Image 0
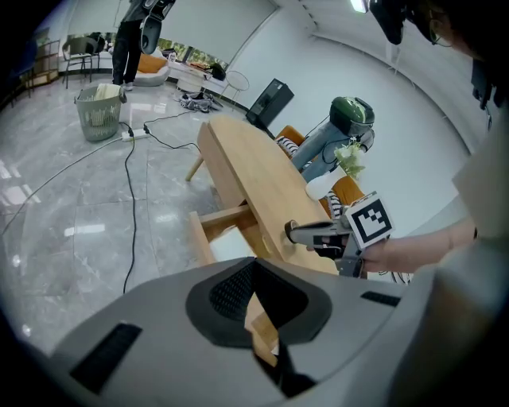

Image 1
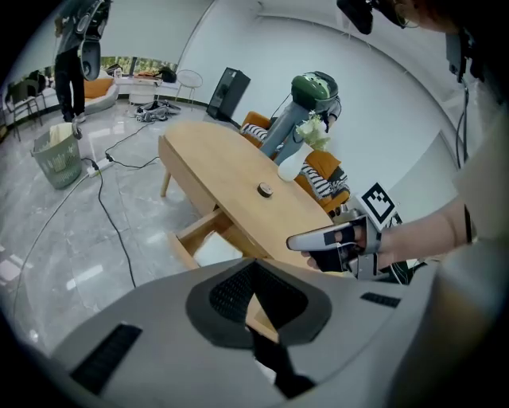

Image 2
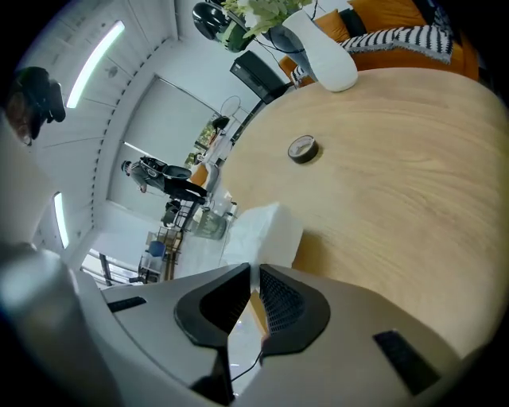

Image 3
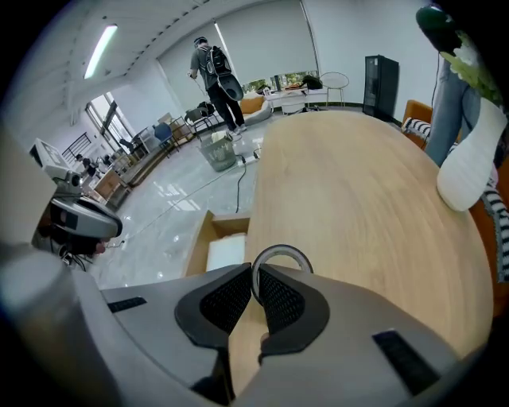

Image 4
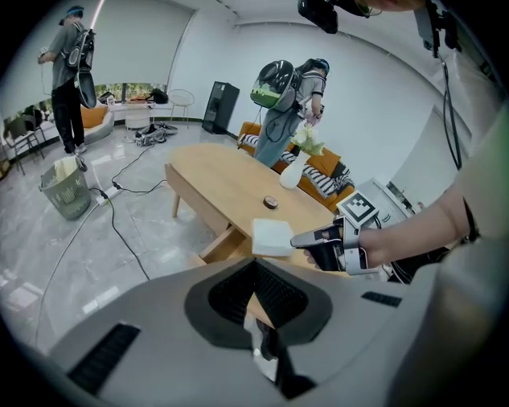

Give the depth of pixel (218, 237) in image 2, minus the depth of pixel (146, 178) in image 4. 18.1 inches
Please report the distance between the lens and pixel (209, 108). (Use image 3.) 90.1 inches
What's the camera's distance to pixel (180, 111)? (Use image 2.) 81.8 inches
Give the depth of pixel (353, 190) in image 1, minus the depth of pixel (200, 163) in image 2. -36.6 inches
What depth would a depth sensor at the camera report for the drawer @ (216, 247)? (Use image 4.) 13.0 inches
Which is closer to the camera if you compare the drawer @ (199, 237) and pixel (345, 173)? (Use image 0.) the drawer @ (199, 237)
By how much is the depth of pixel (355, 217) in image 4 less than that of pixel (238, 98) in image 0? 86.8 inches
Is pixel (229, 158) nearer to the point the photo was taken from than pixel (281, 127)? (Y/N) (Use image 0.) Y
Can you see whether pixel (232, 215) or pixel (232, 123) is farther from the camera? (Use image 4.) pixel (232, 123)
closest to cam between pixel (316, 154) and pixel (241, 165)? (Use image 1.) pixel (241, 165)
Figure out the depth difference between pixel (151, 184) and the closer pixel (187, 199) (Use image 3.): 27.3 inches
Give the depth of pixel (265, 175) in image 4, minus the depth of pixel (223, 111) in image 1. -56.6 inches
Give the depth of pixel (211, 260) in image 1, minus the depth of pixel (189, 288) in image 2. 7.7 inches
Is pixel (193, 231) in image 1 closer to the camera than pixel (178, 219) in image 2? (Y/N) Y
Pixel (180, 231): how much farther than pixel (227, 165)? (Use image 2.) 99.9 inches
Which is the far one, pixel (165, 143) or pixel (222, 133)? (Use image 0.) pixel (165, 143)
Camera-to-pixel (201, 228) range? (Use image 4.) 30.2 inches
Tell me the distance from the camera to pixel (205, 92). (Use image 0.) 77.1 inches
